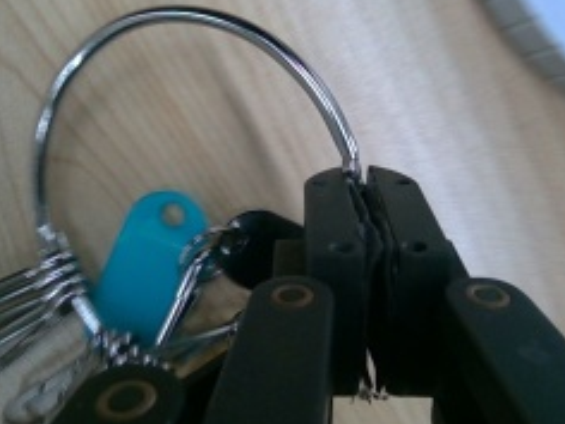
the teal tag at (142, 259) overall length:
3.9 cm
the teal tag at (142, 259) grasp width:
1.9 cm
